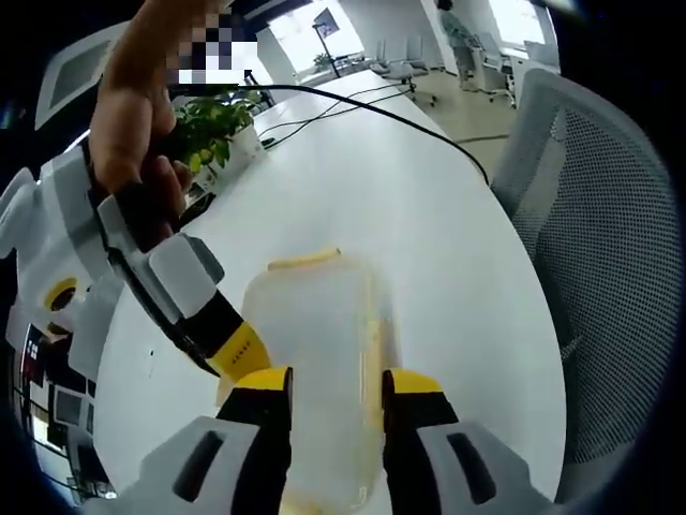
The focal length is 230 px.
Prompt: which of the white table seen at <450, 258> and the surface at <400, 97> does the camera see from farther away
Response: The surface at <400, 97>.

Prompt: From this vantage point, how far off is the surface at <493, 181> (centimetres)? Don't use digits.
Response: Twenty-two centimetres.

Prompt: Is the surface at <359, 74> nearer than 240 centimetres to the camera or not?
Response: Yes.

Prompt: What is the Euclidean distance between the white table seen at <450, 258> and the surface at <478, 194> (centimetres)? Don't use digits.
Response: Ten centimetres.

